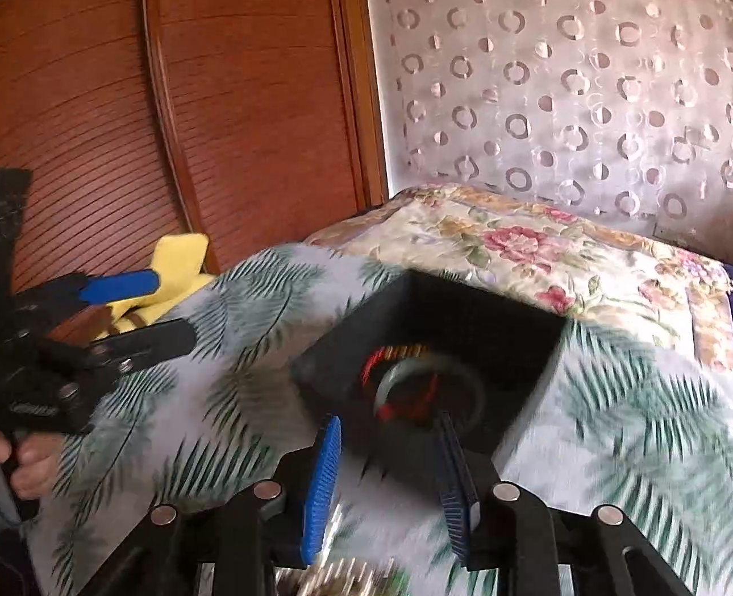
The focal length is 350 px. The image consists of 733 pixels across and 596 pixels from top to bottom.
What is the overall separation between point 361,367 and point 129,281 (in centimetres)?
18.0

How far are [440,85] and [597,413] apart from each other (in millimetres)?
2123

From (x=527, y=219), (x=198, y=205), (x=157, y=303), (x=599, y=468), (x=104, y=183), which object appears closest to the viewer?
(x=599, y=468)

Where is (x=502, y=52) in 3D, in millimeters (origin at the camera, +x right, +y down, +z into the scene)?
(705, -1377, 1467)

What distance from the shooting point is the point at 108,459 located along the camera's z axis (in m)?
0.21

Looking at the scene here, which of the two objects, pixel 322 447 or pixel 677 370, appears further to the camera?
pixel 677 370

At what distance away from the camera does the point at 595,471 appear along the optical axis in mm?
156

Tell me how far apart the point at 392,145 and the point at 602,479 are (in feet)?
7.75

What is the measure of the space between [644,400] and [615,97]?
6.073 ft

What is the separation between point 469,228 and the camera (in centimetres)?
112.3

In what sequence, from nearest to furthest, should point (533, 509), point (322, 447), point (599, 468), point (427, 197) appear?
point (533, 509) < point (322, 447) < point (599, 468) < point (427, 197)

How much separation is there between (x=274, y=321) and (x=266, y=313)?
2.1 cm

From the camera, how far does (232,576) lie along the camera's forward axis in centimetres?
4.5

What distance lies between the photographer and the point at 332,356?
222 millimetres

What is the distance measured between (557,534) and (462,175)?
2.22m

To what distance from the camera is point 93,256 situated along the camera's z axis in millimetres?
663

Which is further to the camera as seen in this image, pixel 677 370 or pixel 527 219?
pixel 527 219

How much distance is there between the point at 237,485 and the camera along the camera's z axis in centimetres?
18.8

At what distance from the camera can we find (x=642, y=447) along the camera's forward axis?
157mm

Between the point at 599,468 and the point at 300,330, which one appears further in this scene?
the point at 300,330

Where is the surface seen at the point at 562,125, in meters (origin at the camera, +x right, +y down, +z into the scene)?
(1.018, -0.959, 1.501)

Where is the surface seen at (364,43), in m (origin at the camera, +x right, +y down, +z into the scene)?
(-0.039, -1.606, 1.770)

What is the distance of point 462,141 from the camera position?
192.2 centimetres
